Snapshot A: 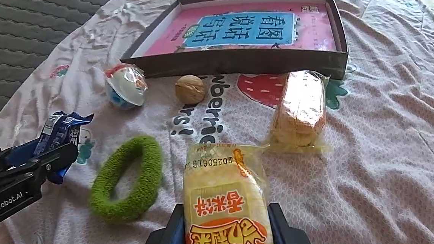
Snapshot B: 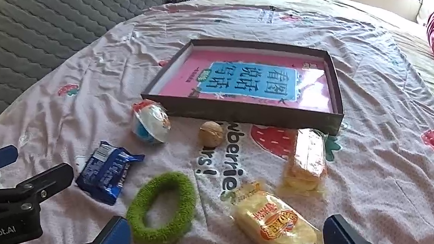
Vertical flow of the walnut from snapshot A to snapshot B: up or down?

down

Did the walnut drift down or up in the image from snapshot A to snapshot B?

down

